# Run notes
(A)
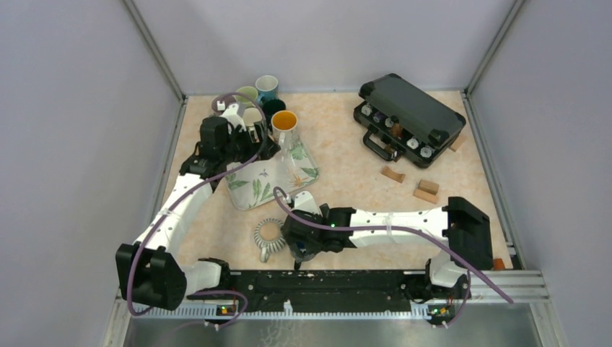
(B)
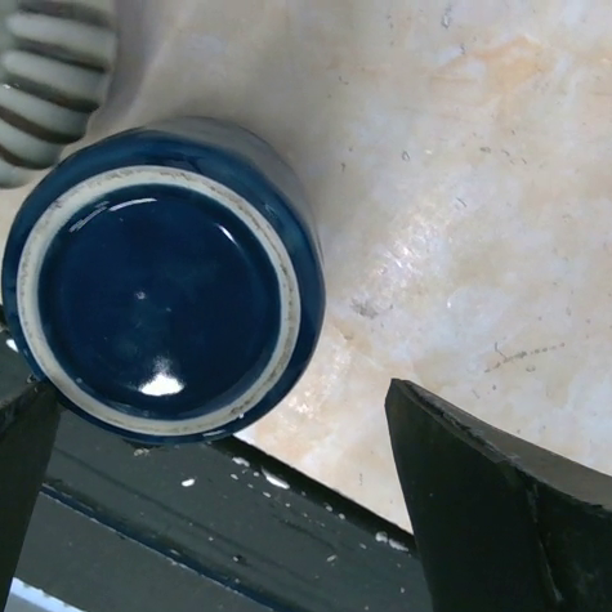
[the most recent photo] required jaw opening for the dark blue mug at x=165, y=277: 79 millimeters.
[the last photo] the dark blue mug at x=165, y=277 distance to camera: 133 millimeters.
